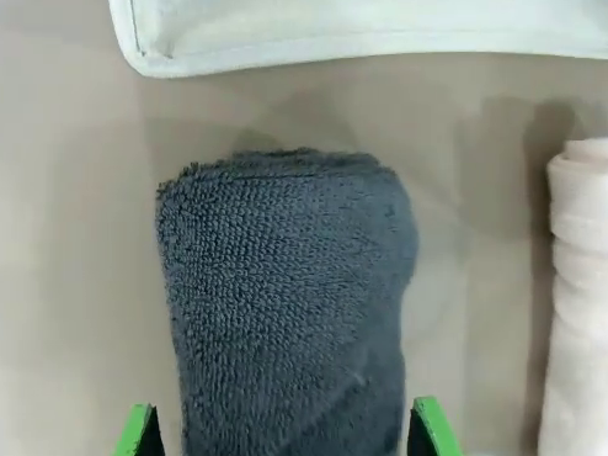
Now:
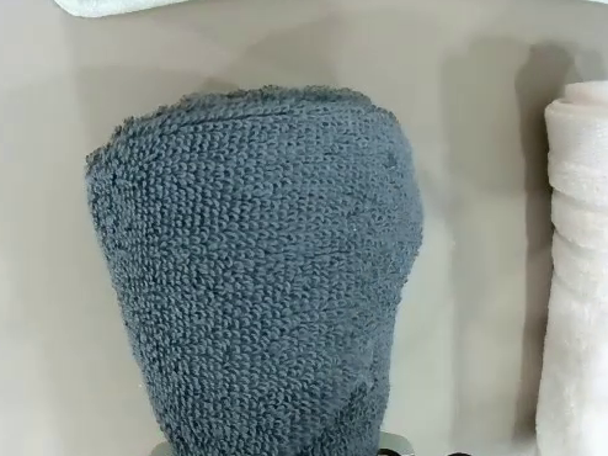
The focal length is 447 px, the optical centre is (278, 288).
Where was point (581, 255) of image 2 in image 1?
[580, 296]
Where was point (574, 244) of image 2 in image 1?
[573, 286]
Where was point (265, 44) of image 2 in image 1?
[306, 109]
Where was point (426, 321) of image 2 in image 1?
[440, 352]
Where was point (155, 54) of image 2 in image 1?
[213, 115]
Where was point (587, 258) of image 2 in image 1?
[586, 298]
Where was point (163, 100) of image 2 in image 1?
[219, 155]
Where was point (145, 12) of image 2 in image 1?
[204, 77]
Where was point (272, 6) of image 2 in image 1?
[313, 75]
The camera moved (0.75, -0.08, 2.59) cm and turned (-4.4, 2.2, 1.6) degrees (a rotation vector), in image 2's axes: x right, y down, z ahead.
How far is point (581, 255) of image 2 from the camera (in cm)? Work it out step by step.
In image 1: (580, 296)
Lens distortion: too large to triangulate
Estimated depth ≈ 15.6 cm
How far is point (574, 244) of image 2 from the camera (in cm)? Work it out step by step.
In image 1: (573, 286)
Lens distortion: too large to triangulate
Estimated depth ≈ 15.9 cm
